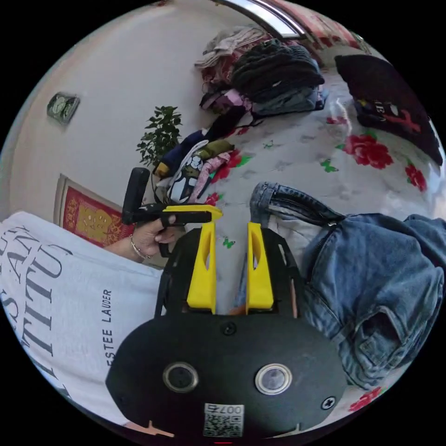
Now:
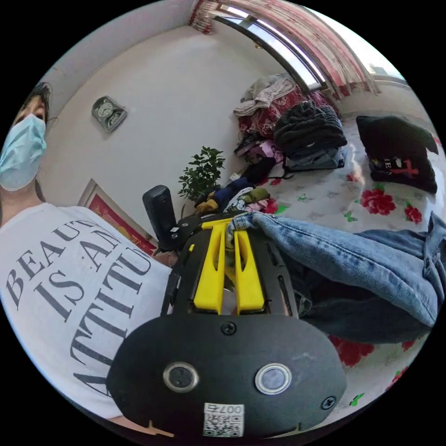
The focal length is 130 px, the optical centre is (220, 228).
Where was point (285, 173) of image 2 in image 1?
[253, 120]
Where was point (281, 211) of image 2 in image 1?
[244, 163]
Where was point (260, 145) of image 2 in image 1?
[226, 94]
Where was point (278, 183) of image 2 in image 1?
[245, 132]
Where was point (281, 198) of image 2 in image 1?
[246, 148]
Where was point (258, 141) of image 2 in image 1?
[224, 90]
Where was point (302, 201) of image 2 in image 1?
[268, 149]
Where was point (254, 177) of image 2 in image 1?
[220, 130]
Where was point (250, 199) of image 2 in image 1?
[207, 153]
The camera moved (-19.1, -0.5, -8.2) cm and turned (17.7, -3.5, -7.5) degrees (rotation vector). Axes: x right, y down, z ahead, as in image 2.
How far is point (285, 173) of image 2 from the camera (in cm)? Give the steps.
In image 1: (253, 120)
Lens distortion: too large to triangulate
Depth by eye ≈ 101.6 cm
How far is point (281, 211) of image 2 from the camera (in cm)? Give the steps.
In image 1: (244, 163)
Lens distortion: too large to triangulate
Depth by eye ≈ 76.5 cm
